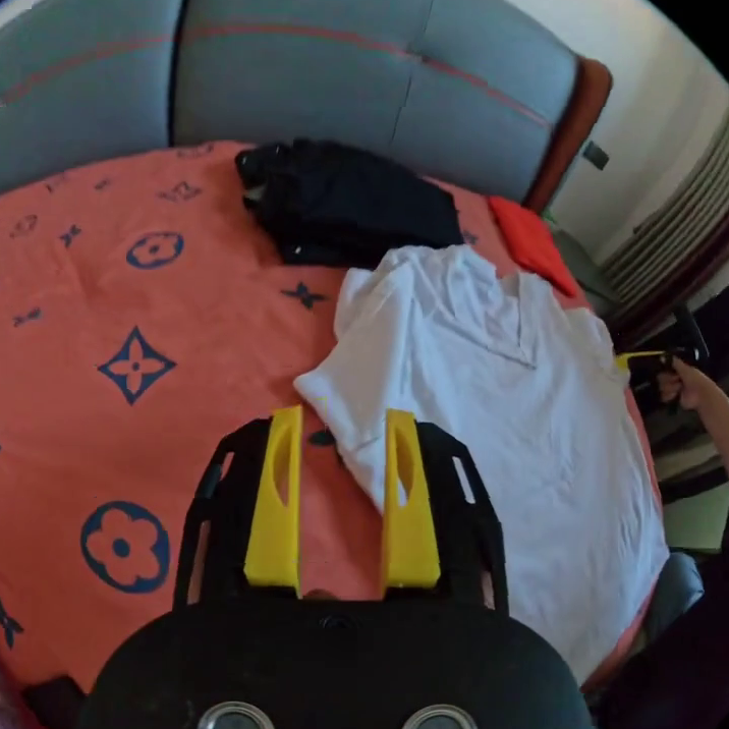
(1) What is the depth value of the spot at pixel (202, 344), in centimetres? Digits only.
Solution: 25.0
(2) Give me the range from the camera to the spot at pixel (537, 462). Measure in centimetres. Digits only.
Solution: 30.3
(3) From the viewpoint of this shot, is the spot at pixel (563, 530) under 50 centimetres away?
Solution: yes
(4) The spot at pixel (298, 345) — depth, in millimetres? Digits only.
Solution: 283
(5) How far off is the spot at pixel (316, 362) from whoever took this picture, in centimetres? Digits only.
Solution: 27.8
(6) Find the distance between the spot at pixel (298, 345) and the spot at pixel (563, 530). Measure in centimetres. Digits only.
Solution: 38.0
